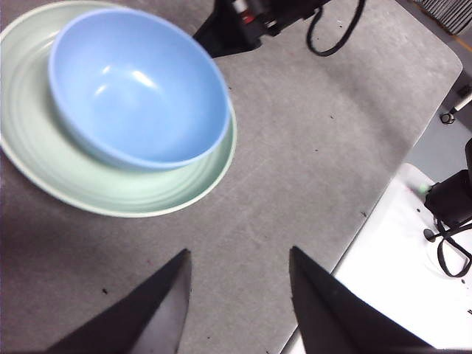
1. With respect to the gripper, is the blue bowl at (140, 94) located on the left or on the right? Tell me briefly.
From what I can see, left.
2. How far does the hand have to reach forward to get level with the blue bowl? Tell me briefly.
23.8 cm along the approach axis.
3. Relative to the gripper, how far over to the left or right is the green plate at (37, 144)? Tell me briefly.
Best guess: 17.2 cm left.
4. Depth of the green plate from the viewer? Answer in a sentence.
Its depth is about 28.3 cm.
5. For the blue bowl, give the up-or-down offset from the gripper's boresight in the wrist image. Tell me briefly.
3.2 cm up in the tool frame.
